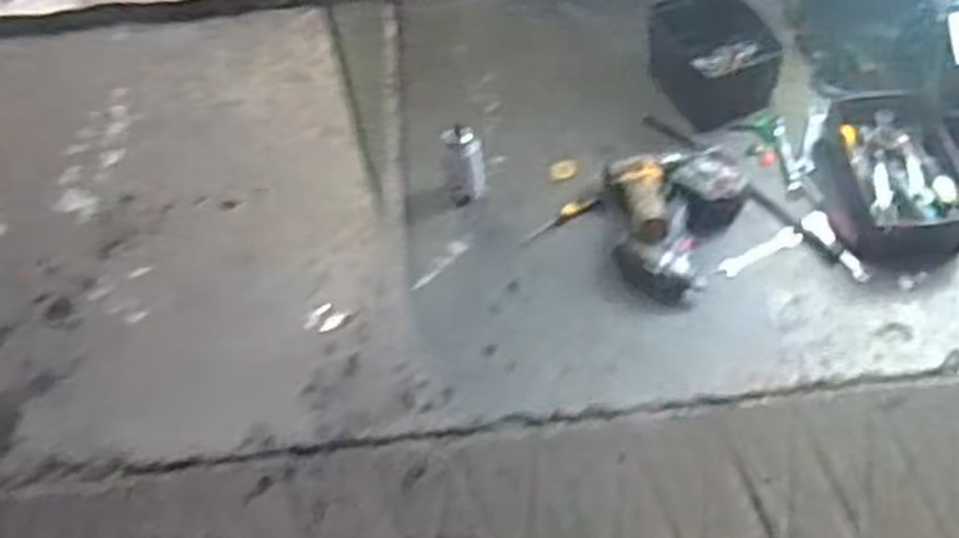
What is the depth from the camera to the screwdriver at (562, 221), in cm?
160.6
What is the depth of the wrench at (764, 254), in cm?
156.7
